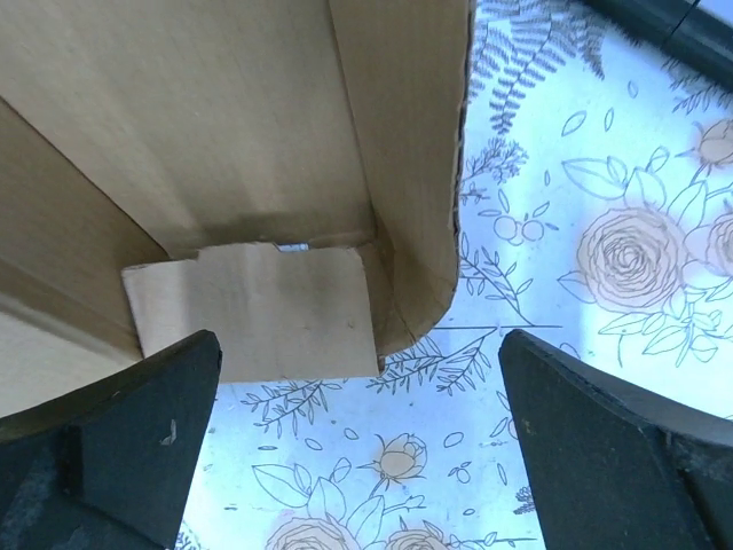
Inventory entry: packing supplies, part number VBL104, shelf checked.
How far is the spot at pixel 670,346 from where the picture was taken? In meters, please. 0.184 m
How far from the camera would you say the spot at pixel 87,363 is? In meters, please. 0.160 m
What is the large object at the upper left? Box
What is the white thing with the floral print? It is a flat surface or covering decorated with roses, leaves and ferns.
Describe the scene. An open brown cardboard box lies on a white surface printed with flowers and leaves. Two dark gripper fingers reach in from the lower corners. Part of another black object is visible at the top right.
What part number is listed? Part number VBL104
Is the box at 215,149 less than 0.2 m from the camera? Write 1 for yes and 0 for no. 1
